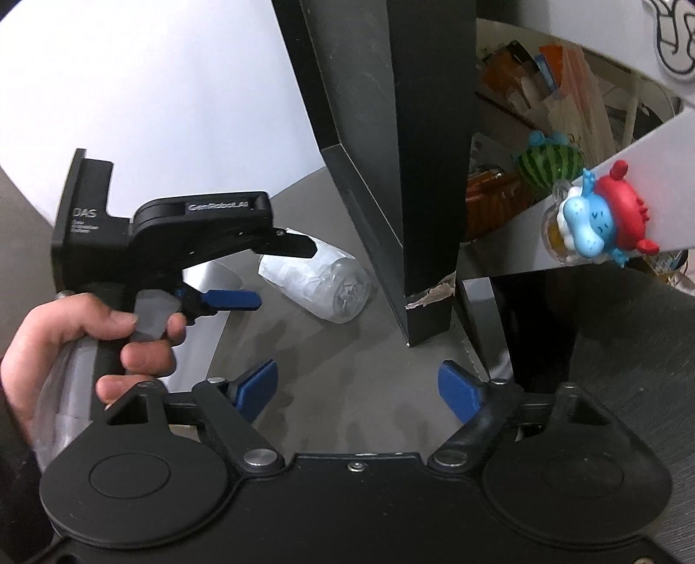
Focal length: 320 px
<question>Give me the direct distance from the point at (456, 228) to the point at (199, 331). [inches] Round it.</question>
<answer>11 inches</answer>
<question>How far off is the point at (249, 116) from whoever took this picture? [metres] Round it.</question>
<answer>0.40 metres</answer>
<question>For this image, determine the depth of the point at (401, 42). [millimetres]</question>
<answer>83 millimetres</answer>
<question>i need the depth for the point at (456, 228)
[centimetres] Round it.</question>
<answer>17 centimetres</answer>
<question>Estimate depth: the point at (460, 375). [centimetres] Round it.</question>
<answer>12 centimetres</answer>
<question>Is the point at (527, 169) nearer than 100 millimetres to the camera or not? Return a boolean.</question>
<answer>false</answer>
